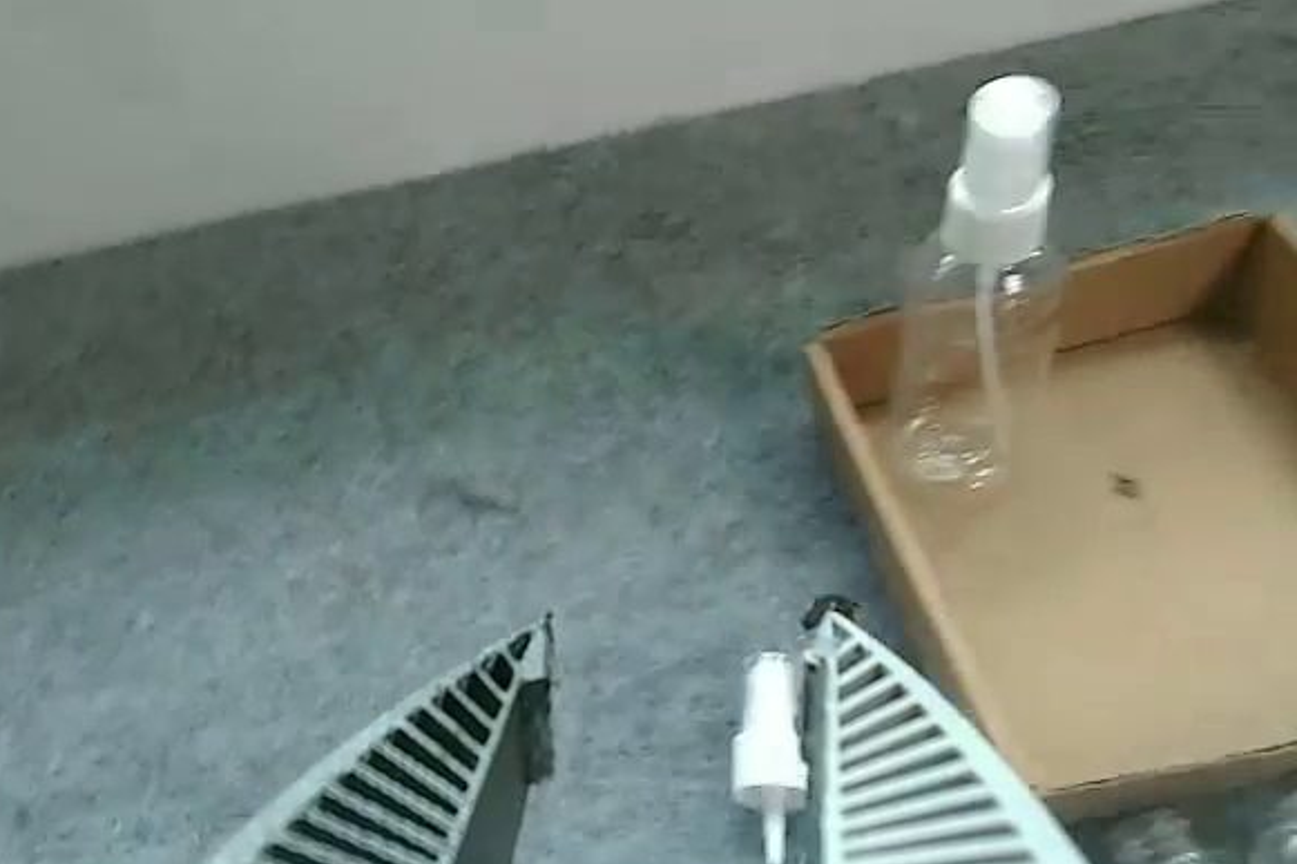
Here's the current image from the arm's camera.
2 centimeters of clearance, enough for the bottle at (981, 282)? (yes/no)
No.
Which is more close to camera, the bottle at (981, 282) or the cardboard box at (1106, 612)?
The bottle.
